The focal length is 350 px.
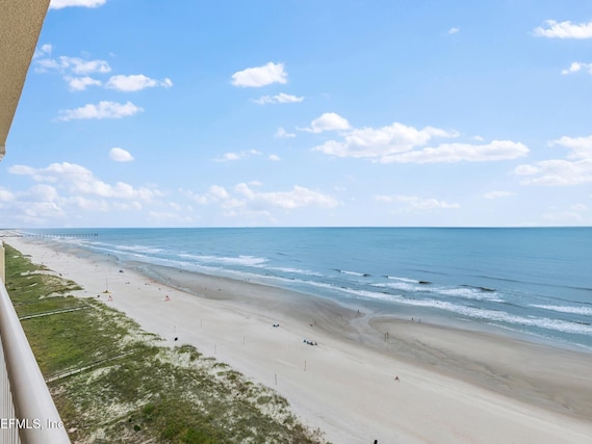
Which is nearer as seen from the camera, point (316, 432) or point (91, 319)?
point (316, 432)

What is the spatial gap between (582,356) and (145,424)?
1928cm

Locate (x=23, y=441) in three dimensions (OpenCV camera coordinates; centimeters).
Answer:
(-61, 49, 75)

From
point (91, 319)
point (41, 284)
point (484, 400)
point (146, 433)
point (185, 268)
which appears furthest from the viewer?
point (185, 268)

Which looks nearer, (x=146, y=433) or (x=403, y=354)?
(x=146, y=433)

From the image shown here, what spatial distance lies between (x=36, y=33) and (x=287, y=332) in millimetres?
17419

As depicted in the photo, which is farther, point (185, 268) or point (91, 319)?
point (185, 268)

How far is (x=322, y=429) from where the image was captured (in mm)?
9225

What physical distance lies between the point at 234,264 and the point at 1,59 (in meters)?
44.4

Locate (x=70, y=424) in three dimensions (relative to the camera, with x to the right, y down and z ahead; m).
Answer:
(-5.68, 5.10, 8.45)

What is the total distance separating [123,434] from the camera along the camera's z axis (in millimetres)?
8199

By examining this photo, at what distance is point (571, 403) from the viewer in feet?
41.9

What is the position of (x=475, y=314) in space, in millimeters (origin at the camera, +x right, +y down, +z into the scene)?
(11890, 6136, 23394)

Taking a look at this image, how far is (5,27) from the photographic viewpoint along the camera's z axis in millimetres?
2355

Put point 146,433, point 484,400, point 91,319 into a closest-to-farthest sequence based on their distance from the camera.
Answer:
1. point 146,433
2. point 484,400
3. point 91,319

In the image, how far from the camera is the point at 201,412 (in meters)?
9.21

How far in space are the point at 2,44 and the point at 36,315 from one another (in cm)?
1845

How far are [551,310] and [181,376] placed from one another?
2571cm

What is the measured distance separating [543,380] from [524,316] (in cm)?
1002

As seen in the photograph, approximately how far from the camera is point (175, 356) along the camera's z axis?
12.8m

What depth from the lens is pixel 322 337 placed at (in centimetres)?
1785

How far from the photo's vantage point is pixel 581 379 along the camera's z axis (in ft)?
47.8

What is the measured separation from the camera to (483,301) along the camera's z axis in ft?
89.8
